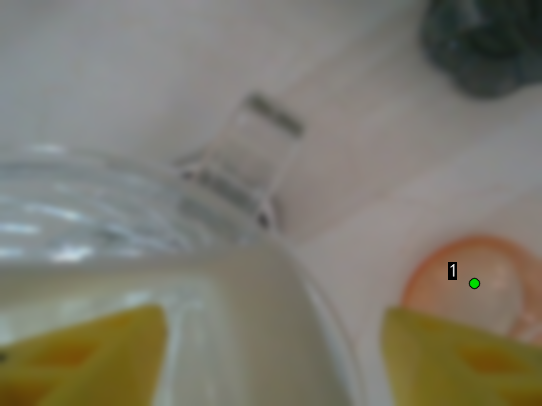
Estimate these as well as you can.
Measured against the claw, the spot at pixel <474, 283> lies right.
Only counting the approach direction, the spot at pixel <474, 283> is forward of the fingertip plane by 11.6 centimetres.
